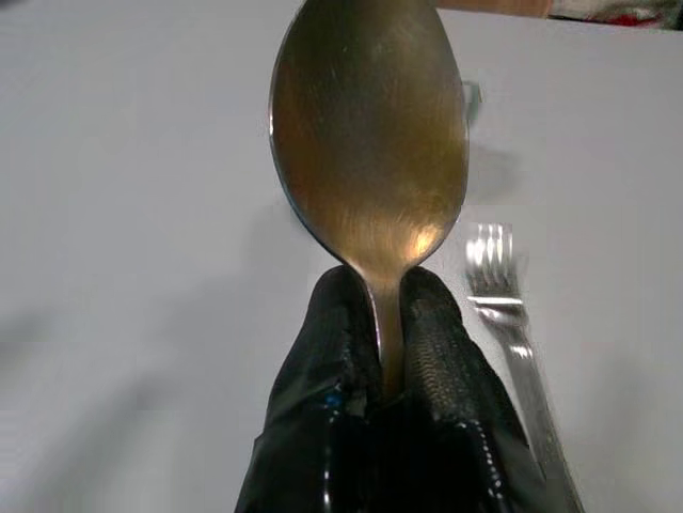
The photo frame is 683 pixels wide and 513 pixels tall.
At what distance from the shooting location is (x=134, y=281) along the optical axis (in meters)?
0.225

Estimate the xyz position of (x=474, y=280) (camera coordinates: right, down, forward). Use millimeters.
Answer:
(71, 15, 231)

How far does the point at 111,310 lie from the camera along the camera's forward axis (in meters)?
0.212

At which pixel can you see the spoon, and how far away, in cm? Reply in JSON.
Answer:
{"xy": [370, 139], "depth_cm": 10.3}

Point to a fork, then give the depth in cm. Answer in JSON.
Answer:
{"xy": [503, 290], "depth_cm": 22.8}

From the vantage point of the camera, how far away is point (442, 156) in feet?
0.364

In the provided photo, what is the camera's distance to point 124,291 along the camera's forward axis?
220mm

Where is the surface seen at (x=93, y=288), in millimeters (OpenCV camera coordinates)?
(-126, 19, 221)

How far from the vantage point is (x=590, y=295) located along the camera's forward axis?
0.746 feet

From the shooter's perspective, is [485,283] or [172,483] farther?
[485,283]

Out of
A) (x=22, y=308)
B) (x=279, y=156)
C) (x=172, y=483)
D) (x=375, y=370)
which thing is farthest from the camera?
(x=22, y=308)

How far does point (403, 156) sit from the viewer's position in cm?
10.7

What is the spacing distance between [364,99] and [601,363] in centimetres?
17.3

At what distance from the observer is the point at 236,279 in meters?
0.227

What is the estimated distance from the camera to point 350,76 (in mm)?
102

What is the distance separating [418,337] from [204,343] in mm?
151

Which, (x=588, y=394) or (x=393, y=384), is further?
(x=588, y=394)
